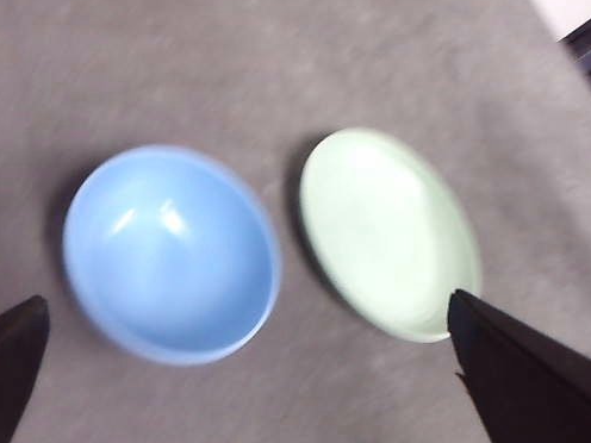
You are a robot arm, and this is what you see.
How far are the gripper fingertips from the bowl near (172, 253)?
0.259 meters
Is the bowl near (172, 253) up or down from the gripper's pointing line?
down
